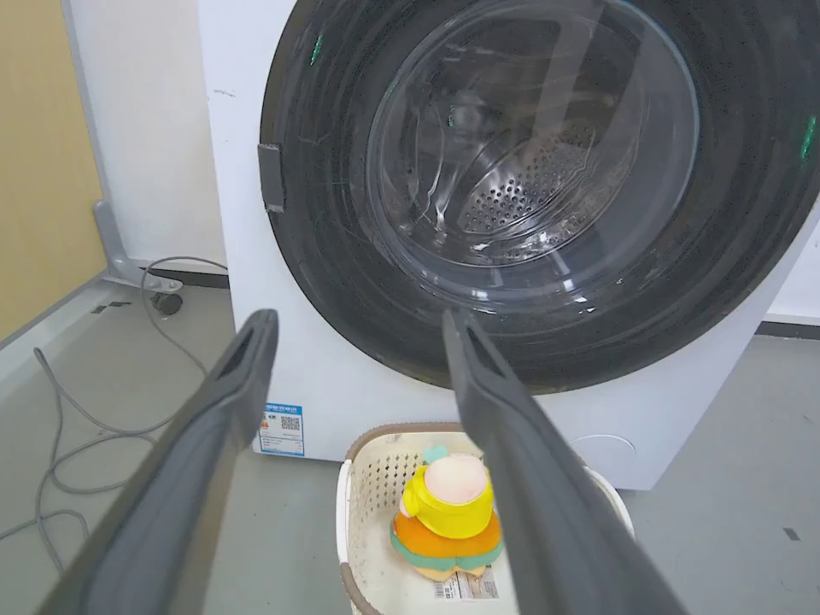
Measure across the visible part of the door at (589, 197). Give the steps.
True size ≈ 48.5 cm
Edges: (263, 197), (815, 197)
Apparent size = 815 - 263 = 552 px
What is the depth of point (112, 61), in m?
0.87
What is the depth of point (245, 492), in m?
0.62
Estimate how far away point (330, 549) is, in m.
0.56
